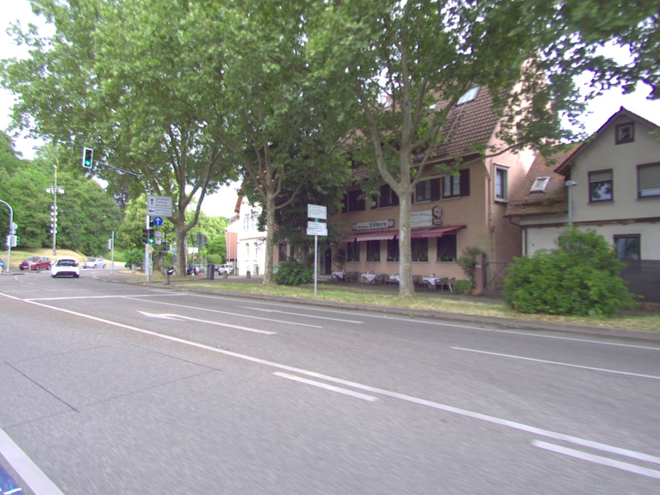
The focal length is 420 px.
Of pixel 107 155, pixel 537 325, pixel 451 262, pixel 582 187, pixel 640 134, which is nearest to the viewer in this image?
pixel 537 325

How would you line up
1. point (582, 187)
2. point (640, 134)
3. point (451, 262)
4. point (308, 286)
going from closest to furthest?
point (640, 134) → point (582, 187) → point (451, 262) → point (308, 286)

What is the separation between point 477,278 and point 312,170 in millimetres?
9226

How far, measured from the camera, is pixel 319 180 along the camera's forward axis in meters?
24.4

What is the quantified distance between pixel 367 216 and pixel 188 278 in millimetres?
12995

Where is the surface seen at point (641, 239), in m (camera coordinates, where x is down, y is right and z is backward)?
(-0.35, 14.13, -19.74)

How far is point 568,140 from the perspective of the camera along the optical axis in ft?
47.7

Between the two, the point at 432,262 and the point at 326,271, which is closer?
the point at 432,262

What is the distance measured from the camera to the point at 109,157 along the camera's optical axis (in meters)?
31.2

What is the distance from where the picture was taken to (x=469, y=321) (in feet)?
37.2

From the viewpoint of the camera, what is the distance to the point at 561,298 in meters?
11.3

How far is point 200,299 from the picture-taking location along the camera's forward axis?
1595cm

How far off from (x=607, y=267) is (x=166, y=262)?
64431 millimetres

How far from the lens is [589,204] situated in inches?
696

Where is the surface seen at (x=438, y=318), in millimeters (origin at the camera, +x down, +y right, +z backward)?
(1900, 2965, -11642)

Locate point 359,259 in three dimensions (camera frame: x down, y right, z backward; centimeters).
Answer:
(71, 184, -2678)

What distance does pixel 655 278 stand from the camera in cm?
1495

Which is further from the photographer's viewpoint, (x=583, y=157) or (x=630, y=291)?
(x=583, y=157)

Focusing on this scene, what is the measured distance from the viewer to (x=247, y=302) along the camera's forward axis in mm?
15493

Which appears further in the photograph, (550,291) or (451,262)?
(451,262)

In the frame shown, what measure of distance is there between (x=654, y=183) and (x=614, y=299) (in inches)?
305

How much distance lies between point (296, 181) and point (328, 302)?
35.8 feet

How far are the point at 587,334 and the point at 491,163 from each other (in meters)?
12.8
